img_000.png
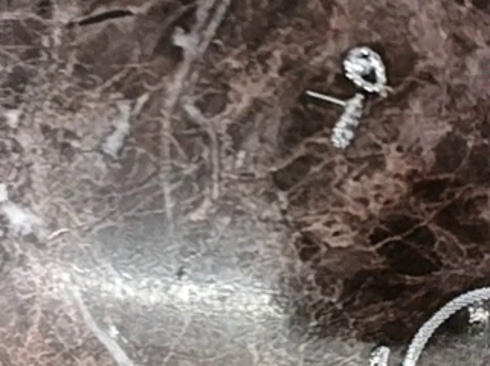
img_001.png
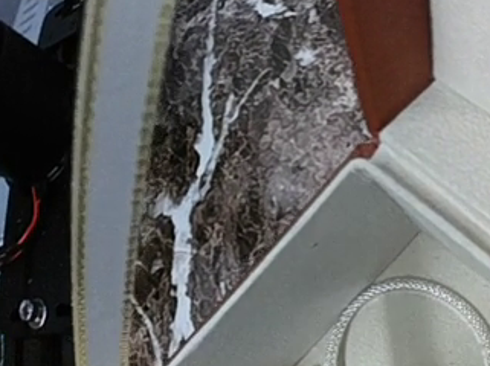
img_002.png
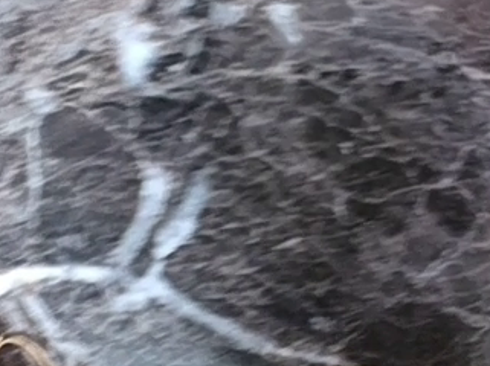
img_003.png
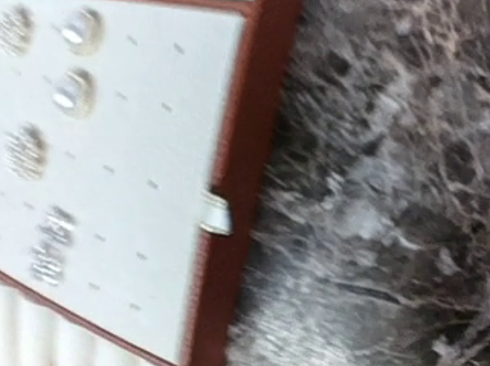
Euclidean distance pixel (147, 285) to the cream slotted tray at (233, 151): 1.6 in.
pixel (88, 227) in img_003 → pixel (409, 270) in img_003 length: 3.3 in.
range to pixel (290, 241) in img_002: 3.9 in.
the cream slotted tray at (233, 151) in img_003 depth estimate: 4.7 in.
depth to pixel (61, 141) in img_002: 4.2 in.
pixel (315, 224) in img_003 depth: 5.3 in.
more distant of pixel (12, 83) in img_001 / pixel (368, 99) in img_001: Pixel (12, 83) in img_001.
